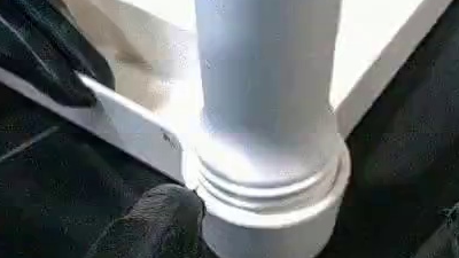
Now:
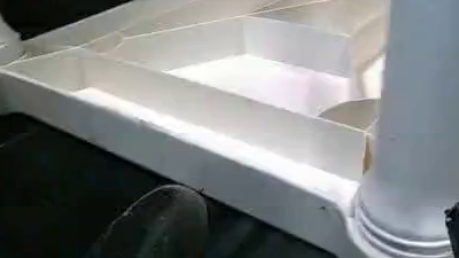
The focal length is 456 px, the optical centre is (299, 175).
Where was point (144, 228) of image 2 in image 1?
on the gripper
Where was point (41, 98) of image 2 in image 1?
out of view
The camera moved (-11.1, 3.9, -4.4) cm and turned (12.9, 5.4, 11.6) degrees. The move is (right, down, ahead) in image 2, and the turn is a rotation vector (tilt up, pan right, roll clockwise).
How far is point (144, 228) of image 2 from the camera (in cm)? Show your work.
In image 1: it moves with the camera, so can't triangulate
Estimated depth ≈ 8.3 cm
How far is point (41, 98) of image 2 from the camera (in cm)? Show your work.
In image 1: out of view, so can't triangulate
Estimated depth ≈ 30.8 cm
